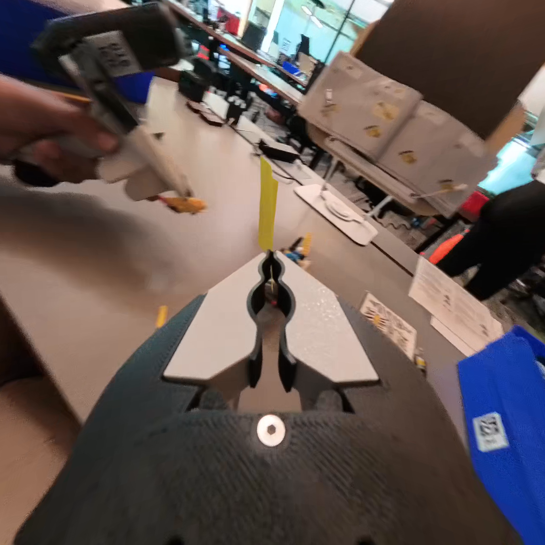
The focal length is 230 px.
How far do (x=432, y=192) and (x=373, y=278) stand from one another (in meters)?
0.192

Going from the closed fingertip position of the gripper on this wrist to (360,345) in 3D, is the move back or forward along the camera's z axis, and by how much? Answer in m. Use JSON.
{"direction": "back", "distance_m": 0.079}

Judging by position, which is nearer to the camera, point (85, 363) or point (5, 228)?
point (85, 363)

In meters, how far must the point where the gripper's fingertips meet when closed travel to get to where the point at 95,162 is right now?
0.207

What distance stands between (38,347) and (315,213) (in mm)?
500

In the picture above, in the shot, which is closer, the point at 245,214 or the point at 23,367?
the point at 23,367

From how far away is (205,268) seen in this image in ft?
0.911

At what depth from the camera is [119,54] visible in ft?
0.719

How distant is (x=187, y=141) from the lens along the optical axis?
0.488 m

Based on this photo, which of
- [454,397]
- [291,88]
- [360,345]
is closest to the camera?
[360,345]

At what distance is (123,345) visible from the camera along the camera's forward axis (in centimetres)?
18.6

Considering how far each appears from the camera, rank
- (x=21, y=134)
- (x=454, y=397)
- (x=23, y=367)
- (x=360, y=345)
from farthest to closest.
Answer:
(x=454, y=397)
(x=23, y=367)
(x=21, y=134)
(x=360, y=345)

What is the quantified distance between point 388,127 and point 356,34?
6838 millimetres

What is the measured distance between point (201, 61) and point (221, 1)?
5760mm

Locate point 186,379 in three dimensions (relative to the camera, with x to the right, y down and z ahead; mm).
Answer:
(-24, 30, 64)

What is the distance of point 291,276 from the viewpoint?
108 mm

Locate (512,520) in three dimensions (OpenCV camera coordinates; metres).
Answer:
(0.207, 0.214, 0.197)

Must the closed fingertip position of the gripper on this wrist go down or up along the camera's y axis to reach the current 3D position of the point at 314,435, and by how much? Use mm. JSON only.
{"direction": "down", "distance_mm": 49}

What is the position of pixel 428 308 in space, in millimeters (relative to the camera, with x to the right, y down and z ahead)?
(317, 74, 465)

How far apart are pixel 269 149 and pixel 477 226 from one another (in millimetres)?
1402

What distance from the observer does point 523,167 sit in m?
4.365

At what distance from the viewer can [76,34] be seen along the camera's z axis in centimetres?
20.0

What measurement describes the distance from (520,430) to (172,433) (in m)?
0.355

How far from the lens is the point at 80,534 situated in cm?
3.7

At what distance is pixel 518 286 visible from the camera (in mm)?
3872

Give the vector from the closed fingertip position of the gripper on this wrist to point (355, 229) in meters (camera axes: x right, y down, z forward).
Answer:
(0.210, -0.094, 0.423)

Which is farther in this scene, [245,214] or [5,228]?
[245,214]
